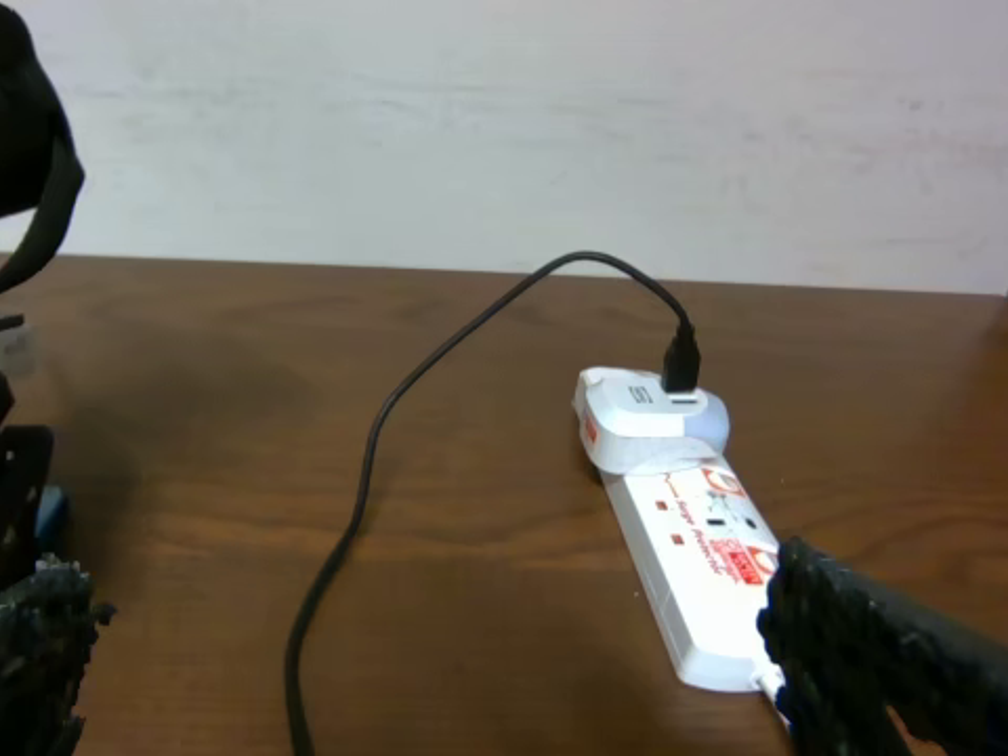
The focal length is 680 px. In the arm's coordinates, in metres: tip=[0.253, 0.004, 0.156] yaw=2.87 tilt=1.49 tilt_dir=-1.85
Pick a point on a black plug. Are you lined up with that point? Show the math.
Black plug: at (683, 353)
Spot straight below the gripper: below the picture
Error right in the picture ≈ 0.136 m
Error up in the picture ≈ 0.231 m
Picture right, in the arm's axes = (cos(yaw), sin(yaw)) = (cos(2.87), sin(2.87)) = (-0.963, 0.268)
Picture up, in the arm's axes = (-sin(yaw), cos(yaw)) = (-0.268, -0.963)
Move = error right × picture right + error up × picture up = 0.136 × (-0.963, 0.268) + 0.231 × (-0.268, -0.963) = (-0.193, -0.186) m
Target = tip + move = (0.253, 0.004) + (-0.193, -0.186) = (0.060, -0.182) m
Length of the move = √((-0.193)² + (-0.186)²) = 0.268 m
Lined up (within 0.02 m)? 0.268 ≥ 0.02, so no
